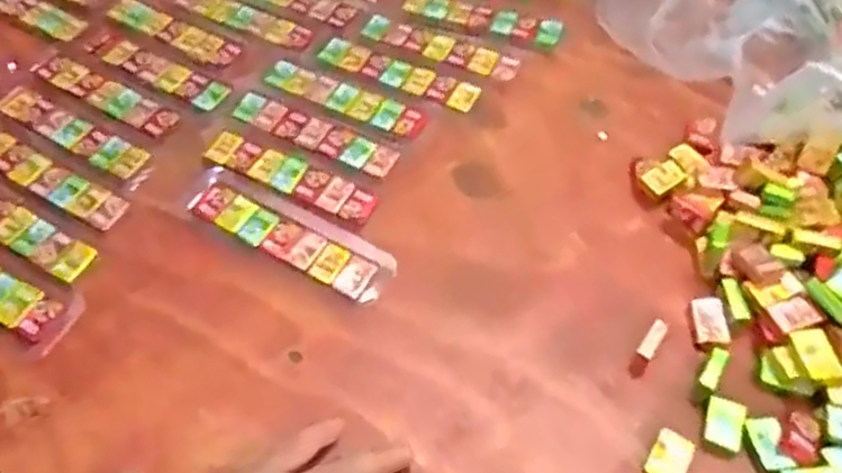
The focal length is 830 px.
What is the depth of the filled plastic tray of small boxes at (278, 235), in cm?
49.9
